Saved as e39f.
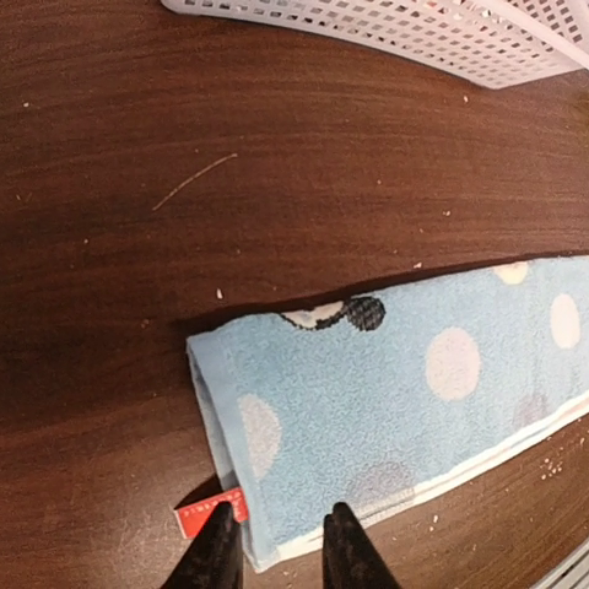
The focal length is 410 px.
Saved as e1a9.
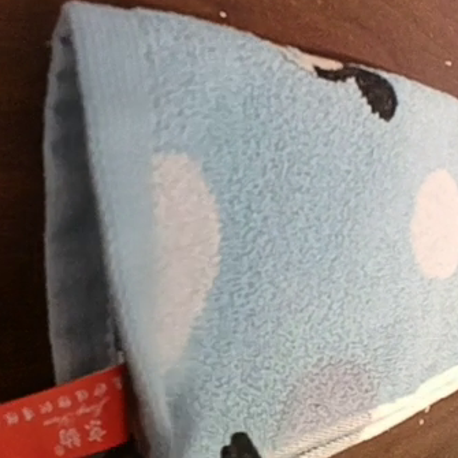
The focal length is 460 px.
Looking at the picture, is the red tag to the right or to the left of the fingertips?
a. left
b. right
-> a
